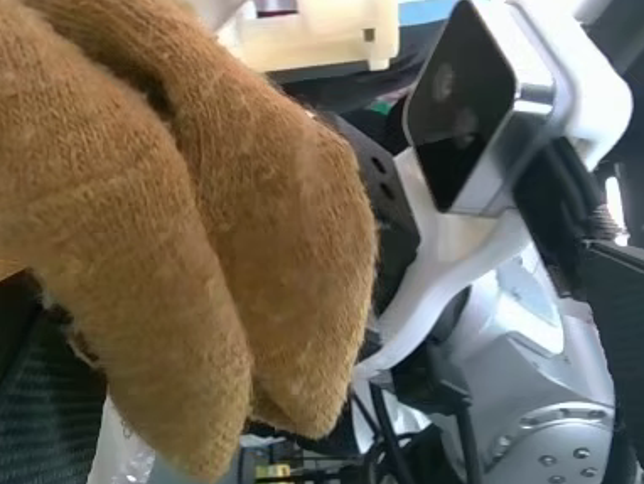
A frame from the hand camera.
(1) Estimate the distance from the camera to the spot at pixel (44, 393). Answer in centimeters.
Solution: approx. 6.7 cm
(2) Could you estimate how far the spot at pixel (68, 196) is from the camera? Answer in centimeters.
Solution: approx. 6.4 cm
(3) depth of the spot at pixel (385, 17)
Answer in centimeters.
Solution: approx. 33.4 cm
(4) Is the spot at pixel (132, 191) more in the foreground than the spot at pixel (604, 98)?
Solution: yes
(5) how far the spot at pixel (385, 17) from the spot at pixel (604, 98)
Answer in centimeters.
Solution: approx. 21.4 cm
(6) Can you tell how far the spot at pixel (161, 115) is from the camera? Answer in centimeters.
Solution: approx. 7.6 cm
